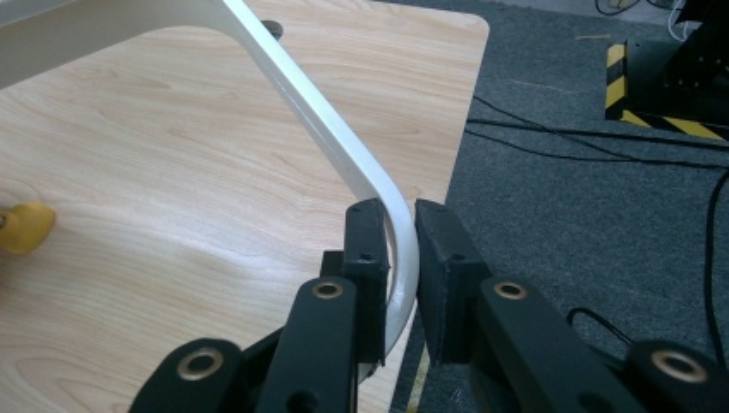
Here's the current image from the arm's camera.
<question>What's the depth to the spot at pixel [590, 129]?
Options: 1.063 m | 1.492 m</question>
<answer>1.063 m</answer>
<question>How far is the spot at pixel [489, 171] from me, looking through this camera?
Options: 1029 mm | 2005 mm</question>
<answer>1029 mm</answer>
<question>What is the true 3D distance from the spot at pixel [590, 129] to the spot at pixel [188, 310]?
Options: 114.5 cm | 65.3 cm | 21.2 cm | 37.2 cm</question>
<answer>114.5 cm</answer>
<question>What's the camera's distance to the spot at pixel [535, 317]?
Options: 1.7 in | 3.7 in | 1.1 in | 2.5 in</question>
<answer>2.5 in</answer>
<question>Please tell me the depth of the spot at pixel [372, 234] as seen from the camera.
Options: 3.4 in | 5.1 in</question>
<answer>3.4 in</answer>
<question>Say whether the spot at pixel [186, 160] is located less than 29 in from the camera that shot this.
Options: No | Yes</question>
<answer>Yes</answer>
